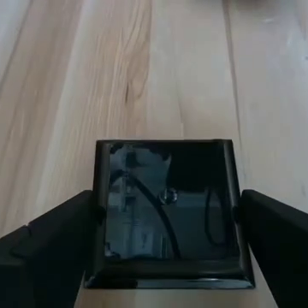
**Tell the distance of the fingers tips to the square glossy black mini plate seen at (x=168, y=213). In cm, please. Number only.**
1.5

